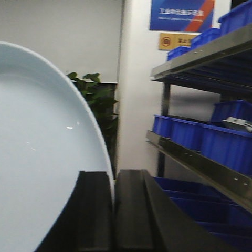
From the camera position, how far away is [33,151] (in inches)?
6.15

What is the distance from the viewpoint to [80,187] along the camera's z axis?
9.4 centimetres

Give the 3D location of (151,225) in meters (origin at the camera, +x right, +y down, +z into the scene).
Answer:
(0.007, 0.030, 0.080)

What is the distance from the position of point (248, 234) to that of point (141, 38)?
1.760 meters

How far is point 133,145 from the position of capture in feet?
7.994

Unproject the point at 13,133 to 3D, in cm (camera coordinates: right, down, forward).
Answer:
(-7.0, 0.4, 16.0)

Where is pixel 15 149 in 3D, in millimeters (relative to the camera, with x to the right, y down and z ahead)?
(-68, 14, 158)

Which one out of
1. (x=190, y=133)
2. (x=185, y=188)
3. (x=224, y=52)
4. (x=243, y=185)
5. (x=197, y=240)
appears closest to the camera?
(x=197, y=240)

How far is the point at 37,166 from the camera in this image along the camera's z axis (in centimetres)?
15.5

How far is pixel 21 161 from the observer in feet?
0.514

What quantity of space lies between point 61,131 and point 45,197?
40 mm

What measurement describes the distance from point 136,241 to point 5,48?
137 millimetres

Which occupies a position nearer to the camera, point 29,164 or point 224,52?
point 29,164

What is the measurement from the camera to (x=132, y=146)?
2.441 meters

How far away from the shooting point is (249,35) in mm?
994

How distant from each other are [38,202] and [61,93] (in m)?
0.066

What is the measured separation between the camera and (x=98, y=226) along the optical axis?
0.076m

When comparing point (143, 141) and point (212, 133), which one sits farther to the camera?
point (143, 141)

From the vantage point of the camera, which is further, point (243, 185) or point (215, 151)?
point (215, 151)

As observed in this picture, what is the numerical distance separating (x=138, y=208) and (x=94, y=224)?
0.68 inches

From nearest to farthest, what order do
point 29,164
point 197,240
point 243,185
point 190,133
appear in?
point 197,240 → point 29,164 → point 243,185 → point 190,133

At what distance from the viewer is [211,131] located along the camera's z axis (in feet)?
4.171

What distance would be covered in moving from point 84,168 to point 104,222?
7.4 centimetres
